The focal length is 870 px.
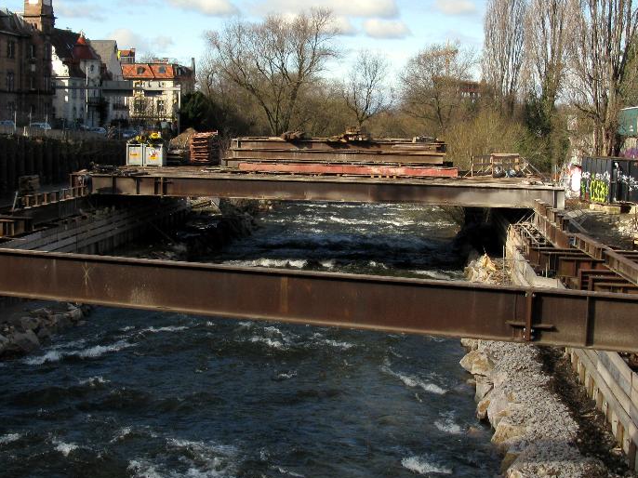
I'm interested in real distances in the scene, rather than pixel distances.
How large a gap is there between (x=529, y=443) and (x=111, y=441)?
857cm

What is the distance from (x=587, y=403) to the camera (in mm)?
20828

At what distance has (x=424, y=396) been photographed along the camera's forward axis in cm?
2203

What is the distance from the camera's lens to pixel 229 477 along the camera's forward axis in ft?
53.9

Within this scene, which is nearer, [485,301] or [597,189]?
[485,301]

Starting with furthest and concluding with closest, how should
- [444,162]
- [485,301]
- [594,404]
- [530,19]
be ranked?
[530,19]
[444,162]
[594,404]
[485,301]

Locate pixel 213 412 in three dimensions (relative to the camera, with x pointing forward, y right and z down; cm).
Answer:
(2011, -243, 400)

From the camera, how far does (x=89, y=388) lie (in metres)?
21.6

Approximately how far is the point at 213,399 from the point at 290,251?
24069 mm

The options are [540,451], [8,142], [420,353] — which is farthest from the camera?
[8,142]

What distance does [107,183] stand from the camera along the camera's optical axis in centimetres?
4119

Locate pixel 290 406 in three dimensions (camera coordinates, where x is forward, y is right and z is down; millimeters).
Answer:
(20765, -676, 3993)

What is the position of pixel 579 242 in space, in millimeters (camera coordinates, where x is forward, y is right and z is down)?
(27250, 8140, 102)

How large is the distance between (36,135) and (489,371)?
4560 centimetres

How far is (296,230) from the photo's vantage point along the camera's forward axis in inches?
2143

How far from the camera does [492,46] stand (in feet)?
258

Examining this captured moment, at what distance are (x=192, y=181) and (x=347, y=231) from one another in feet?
51.2

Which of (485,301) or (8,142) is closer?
(485,301)

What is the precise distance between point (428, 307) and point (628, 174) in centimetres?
3825

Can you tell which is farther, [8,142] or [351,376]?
[8,142]

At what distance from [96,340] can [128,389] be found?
543cm

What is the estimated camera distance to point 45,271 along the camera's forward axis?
1433 centimetres

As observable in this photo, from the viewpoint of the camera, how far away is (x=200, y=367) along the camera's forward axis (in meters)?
23.7
